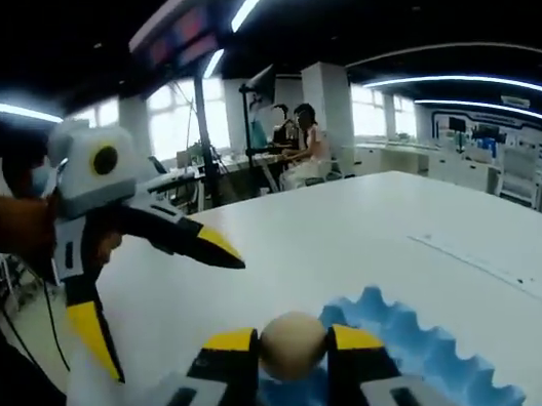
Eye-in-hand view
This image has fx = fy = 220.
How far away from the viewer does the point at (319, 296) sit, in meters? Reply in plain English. The point at (319, 296) sits 0.220 m from the camera.
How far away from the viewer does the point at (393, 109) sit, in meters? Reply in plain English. The point at (393, 109) sits 4.833 m from the camera.
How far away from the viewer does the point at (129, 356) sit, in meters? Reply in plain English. The point at (129, 356) sits 0.147 m from the camera.
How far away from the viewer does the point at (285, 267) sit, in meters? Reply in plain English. The point at (285, 267) sits 0.288 m from the camera.
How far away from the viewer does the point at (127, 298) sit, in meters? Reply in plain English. The point at (127, 298) sits 0.244 m from the camera.
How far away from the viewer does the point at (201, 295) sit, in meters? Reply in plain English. The point at (201, 295) sits 0.246 m from the camera.
